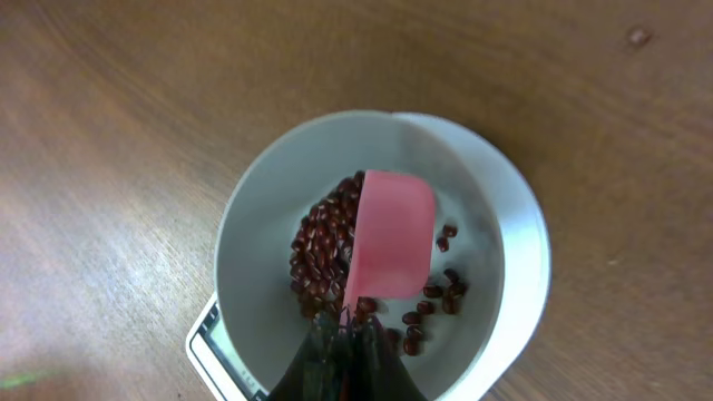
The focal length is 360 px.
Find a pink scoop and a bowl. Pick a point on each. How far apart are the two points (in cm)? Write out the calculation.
Pink scoop: at (390, 267), depth ≈ 11.1 cm
Bowl: at (419, 145), depth ≈ 14.8 cm
Gap in the image plane ≈ 4.6 cm
Depth gap = 14.8 - 11.1 = 3.7 cm
Total distance = √(gap in the image plane² + depth gap²) = √(4.6² + 3.7²) = 5.9 cm
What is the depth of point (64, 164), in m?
0.36
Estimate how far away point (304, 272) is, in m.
0.18
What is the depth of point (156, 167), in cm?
31.1
